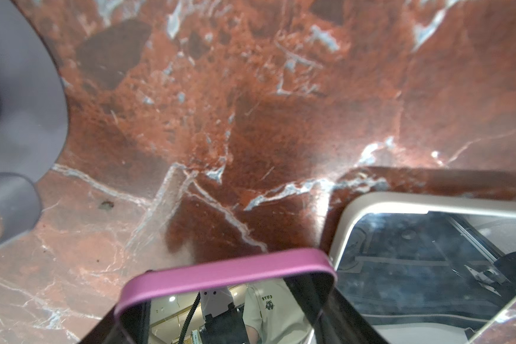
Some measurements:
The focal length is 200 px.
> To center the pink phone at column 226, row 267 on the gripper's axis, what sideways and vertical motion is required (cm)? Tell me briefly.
Move 0.2 cm left and 3.2 cm up.
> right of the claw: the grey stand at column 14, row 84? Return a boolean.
false
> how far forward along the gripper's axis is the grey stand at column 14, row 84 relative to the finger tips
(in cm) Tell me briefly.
Estimated 1.6 cm.
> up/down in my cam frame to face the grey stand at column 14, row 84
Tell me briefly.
Move the hand up.
